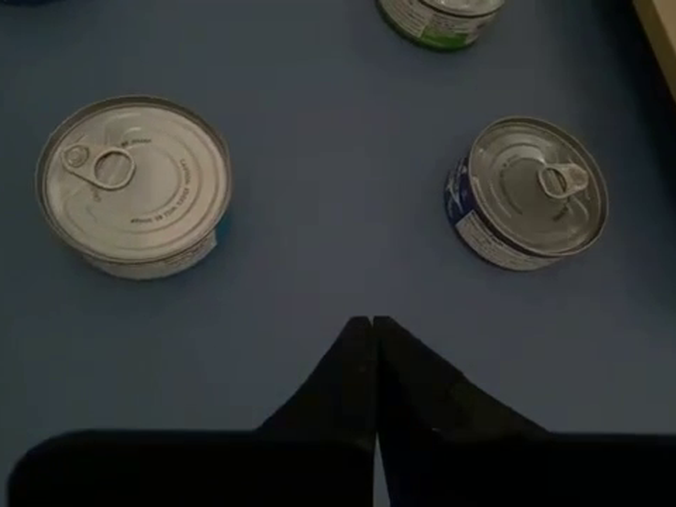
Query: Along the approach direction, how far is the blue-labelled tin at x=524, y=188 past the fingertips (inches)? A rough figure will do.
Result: Approximately 6 in.
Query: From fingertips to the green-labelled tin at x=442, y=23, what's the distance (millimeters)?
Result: Approximately 256 mm.
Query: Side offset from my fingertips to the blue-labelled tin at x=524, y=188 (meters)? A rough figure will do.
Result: 0.10 m right.
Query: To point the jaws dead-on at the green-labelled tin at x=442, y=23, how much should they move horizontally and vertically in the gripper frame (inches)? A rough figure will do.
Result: 3 in right, 4 in up.
